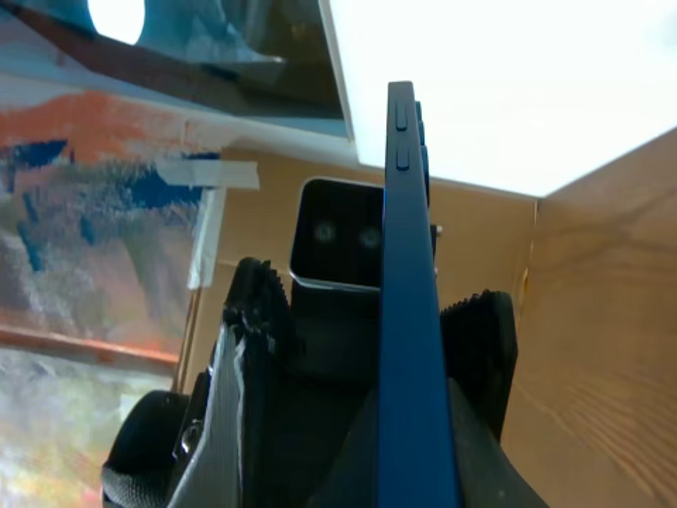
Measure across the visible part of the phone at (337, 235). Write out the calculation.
Real size ≈ 4.3 cm
Edge pixels: (334, 287), (342, 180)
Size in pixels = √((342 − 334)² + (287 − 180)²) = 107 px
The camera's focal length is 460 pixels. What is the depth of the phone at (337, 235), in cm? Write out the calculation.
Distance = focal length × real size ÷ size in pixels = 460 × 4.3 ÷ 107 = 18.5 cm
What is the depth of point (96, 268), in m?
0.843
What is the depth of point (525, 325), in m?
0.823
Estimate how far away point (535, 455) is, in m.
0.667
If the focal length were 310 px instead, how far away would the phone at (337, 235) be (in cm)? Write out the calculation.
Distance = focal length × real size ÷ size in pixels = 310 × 4.3 ÷ 107 = 12.5 cm
